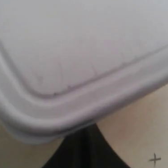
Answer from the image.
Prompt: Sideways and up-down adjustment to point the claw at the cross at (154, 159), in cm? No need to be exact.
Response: 5 right / 4 down

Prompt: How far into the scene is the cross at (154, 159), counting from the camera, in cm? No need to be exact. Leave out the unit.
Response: 17

